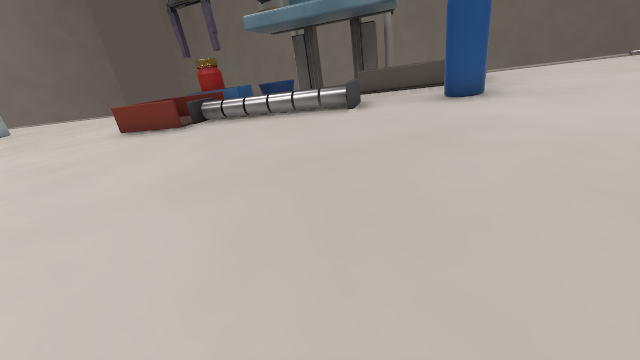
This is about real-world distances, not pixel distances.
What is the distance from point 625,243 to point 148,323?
0.156m

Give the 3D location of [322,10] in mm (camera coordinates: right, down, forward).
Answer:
(8, -564, 916)

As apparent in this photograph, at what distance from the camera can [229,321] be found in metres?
0.082

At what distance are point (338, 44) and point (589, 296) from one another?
5.112m

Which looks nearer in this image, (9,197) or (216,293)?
(216,293)

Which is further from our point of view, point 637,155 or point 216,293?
point 637,155

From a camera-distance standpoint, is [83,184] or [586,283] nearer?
[586,283]

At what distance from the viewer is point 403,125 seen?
0.958ft

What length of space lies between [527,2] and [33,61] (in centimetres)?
647.7

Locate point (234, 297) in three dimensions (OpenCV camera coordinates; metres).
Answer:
(-0.028, 0.039, 0.091)

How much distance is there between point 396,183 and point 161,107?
19.58 inches

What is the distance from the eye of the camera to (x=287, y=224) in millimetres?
131

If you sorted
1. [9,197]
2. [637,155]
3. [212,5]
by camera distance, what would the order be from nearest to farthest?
[637,155]
[9,197]
[212,5]

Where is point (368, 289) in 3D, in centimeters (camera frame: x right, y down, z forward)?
(1.5, 3.4, 8.7)

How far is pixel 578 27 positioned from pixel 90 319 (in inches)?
217.40

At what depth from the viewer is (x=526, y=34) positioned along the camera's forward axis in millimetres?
3906

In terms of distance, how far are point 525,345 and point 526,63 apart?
17.265ft

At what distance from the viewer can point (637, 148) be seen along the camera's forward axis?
0.158 meters

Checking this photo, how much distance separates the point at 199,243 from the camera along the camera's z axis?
12.6cm

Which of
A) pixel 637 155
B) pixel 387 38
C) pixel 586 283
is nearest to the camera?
pixel 586 283

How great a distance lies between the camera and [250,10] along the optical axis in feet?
15.755

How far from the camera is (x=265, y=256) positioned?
0.110m

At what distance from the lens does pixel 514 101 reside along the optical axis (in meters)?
0.331
